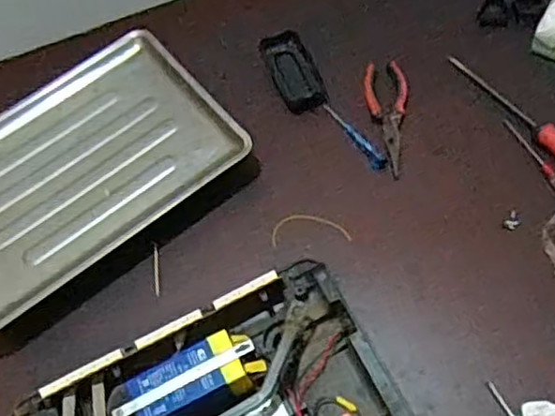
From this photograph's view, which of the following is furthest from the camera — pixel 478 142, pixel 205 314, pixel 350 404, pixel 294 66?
pixel 294 66

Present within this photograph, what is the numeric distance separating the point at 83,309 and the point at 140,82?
279 millimetres

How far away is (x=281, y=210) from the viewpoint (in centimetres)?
72.1

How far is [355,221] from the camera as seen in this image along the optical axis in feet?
2.284

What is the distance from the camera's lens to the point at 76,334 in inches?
26.67

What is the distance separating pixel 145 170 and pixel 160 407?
0.279 m

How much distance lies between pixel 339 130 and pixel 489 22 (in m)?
0.237

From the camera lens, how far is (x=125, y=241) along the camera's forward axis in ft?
2.317

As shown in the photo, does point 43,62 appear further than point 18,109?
Yes

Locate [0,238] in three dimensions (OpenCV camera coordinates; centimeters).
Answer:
(-29.7, 3.3, 71.1)

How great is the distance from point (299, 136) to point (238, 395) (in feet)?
1.029

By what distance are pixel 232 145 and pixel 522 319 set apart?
349 mm

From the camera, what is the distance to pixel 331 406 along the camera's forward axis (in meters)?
0.562

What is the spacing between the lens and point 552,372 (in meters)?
0.586

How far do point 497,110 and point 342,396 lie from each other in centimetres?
37.6

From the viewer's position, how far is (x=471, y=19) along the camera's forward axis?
0.793 meters

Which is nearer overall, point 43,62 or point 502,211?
point 502,211

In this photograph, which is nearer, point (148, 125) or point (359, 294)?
point (359, 294)

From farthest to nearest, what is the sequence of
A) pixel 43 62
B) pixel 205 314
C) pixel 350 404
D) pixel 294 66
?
pixel 43 62 → pixel 294 66 → pixel 205 314 → pixel 350 404

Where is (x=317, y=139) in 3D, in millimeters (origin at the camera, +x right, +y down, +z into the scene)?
(47, -81, 757)

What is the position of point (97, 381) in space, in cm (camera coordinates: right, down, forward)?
(-16.5, 15.9, 60.3)

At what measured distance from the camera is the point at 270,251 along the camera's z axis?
0.690 meters

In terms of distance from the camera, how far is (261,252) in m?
0.691
